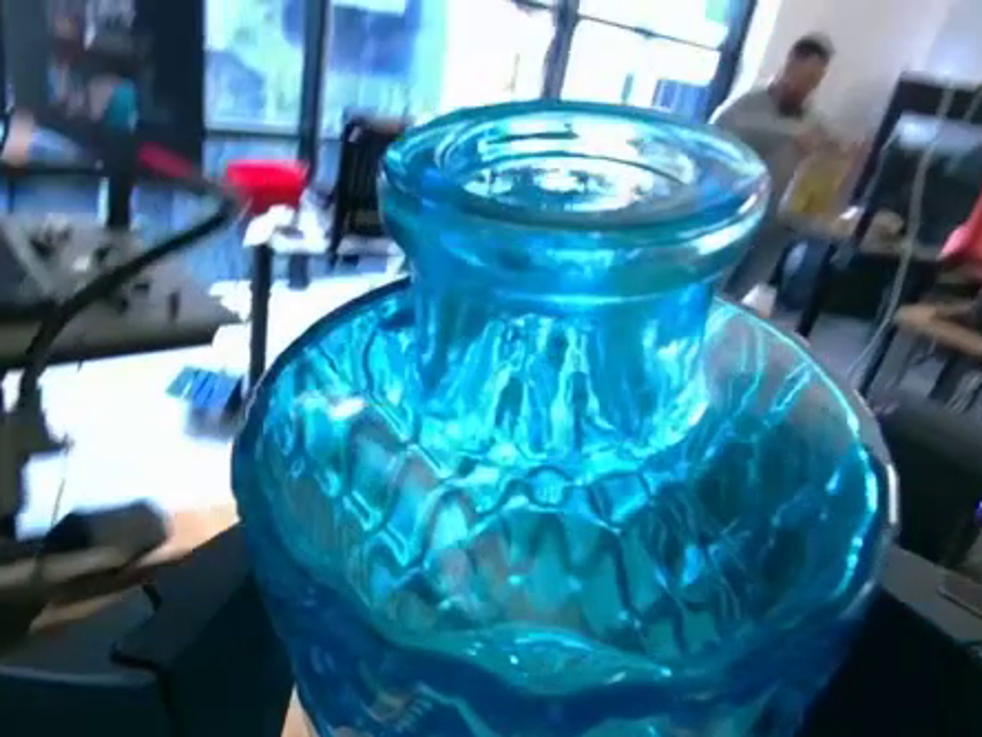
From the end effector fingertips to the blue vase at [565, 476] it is 2 inches.
